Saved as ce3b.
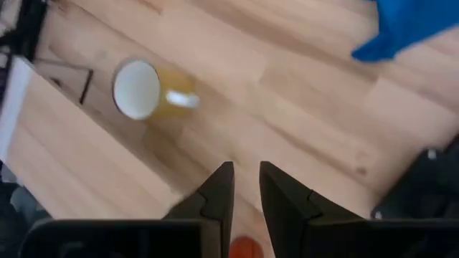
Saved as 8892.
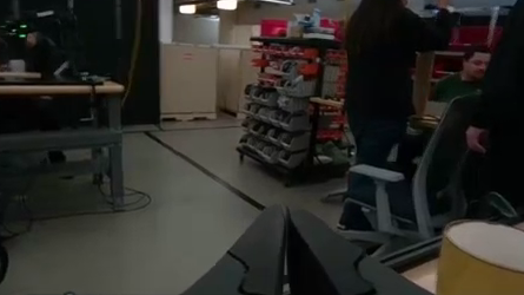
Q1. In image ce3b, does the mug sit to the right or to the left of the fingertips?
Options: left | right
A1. left

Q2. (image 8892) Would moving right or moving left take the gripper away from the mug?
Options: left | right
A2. left

